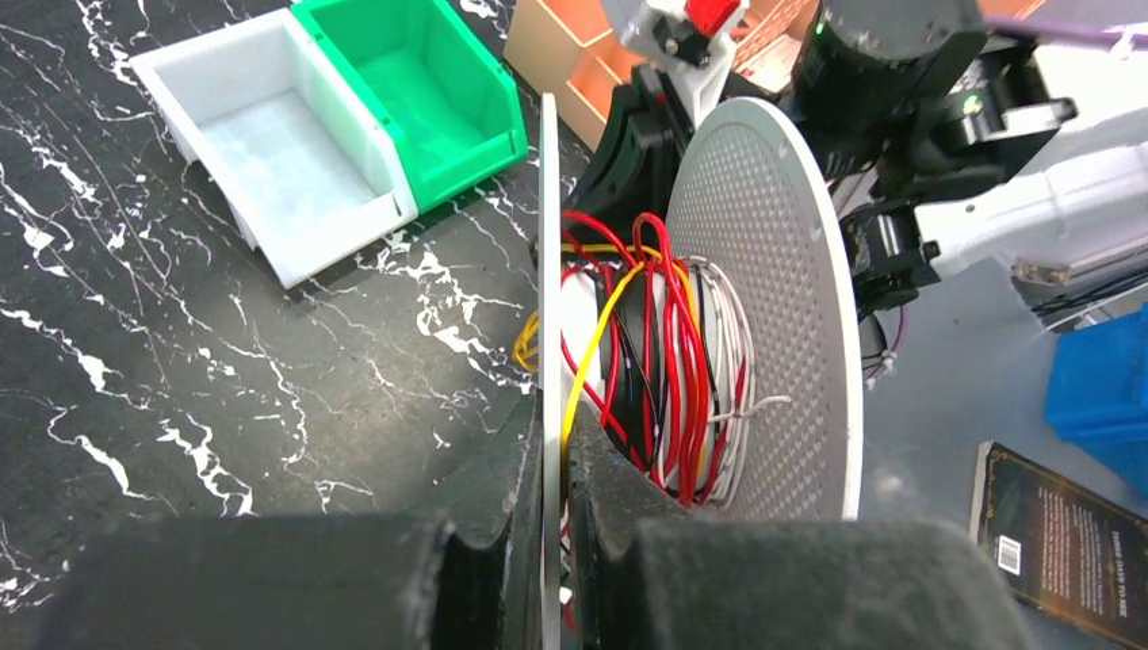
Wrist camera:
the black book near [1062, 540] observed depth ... 0.592 metres.
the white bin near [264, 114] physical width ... 0.123 metres.
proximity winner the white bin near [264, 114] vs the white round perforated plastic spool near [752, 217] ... The white round perforated plastic spool.
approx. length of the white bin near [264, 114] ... 0.186 metres.
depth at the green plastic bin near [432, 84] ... 0.560 metres.
